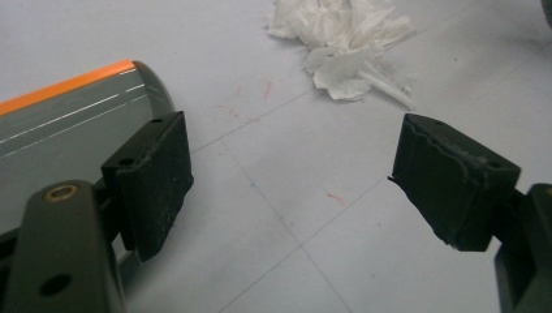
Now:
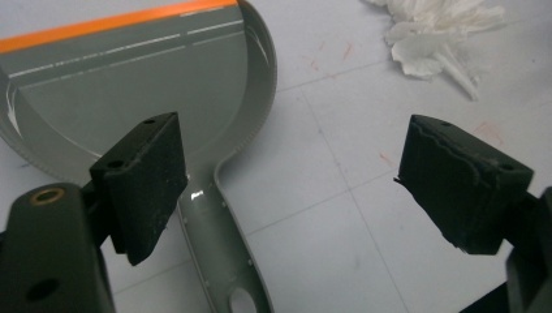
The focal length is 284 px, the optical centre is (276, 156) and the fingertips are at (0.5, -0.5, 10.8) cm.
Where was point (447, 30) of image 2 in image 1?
[361, 48]
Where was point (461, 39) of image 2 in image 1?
[379, 54]
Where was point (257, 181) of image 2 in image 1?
[184, 267]
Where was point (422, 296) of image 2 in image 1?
out of view
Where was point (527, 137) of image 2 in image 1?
[477, 134]
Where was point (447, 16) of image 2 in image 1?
[357, 34]
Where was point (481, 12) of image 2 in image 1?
[388, 24]
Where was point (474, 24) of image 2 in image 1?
[386, 36]
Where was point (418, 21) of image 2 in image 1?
[332, 45]
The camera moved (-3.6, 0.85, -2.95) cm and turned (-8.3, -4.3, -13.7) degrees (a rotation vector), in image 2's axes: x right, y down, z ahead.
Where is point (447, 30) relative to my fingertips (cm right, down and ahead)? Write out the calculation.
Same point in image 1: (361, 48)
Lens distortion: small
Without the rotation = (361, 48) rotated by (8.3, 4.3, 13.7) degrees = (422, 23)
Parallax in x = 422 - 447 = -25 px
Pixels from centre = 422 - 276 = 146 px
Depth = (focal length * move right - pixels from centre * move ahead) / parallax = (284 * (-3.6) - 146 * (-2.95)) / (-25) = (-1022.4 - (-430.7)) / (-25) = -591.7 / (-25) = 23.7 cm
Right of the camera: about 14.5 cm
Down from the camera: about -10.6 cm
Offset = (right, down, depth) - fingertips = (14.5, -10.6, 23.7) - (0.5, -0.5, 10.8) = (14.0, -10.1, 12.9) cm
Would closing now pinch that exact spot? no
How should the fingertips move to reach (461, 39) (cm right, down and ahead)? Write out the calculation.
Same point in image 1: (379, 54)
Lens distortion: small
Without the rotation = (379, 54) rotated by (8.3, 4.3, 13.7) degrees = (440, 34)
Parallax in x = 440 - 461 = -21 px
Pixels from centre = 440 - 276 = 164 px
Depth = (focal length * move right - pixels from centre * move ahead) / parallax = (284 * (-3.6) - 164 * (-2.95)) / (-21) = (-1022.4 - (-483.8)) / (-21) = -538.6 / (-21) = 25.6 cm
Right of the camera: about 17.0 cm
Down from the camera: about -10.6 cm
Offset = (right, down, depth) - fingertips = (17.0, -10.6, 25.6) - (0.5, -0.5, 10.8) = (16.5, -10.1, 14.8) cm
Would closing now pinch that exact spot? no
